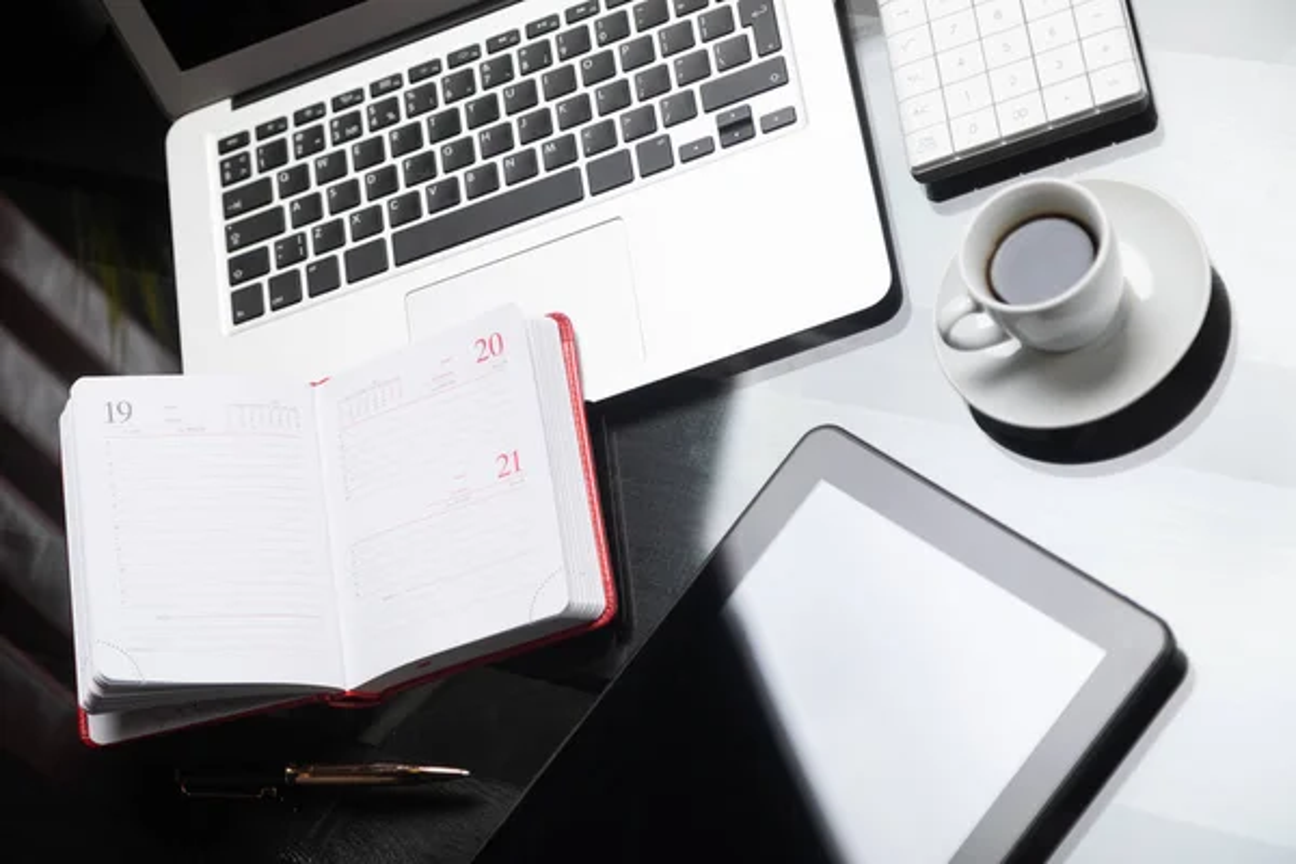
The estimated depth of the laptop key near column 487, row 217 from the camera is 1.115 meters.
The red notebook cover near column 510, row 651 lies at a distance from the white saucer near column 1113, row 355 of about 0.300 meters.
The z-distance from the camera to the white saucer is 1.003 meters.
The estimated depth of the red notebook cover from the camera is 1.091 meters.
